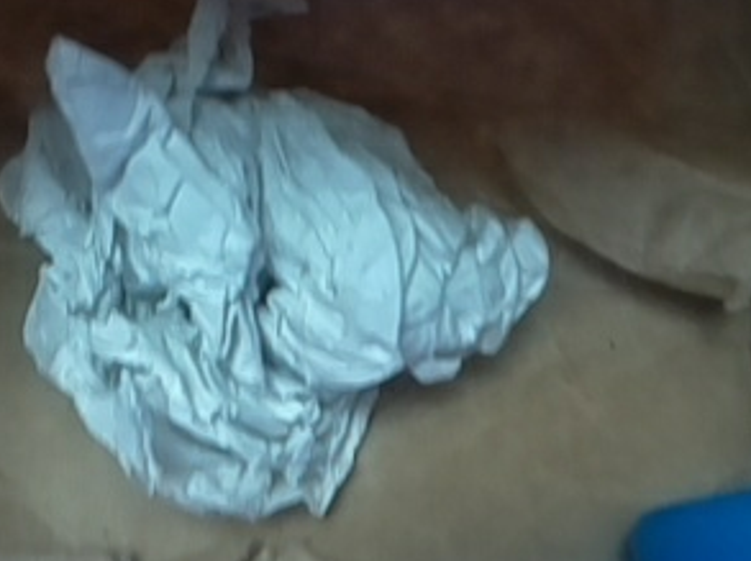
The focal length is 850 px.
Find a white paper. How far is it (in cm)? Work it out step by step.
Location: (257, 257)
Edges: (75, 402), (357, 111)
Apparent size = sqrt((357 - 75)^2 + (402 - 111)^2) = 405 px
Real size ≈ 5.0 cm
Depth = focal length * real size / apparent size = 850 * 5.0 / 405 = 10.5 cm
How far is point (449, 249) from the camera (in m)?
0.102
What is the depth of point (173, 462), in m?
0.102
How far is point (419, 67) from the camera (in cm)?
11.7
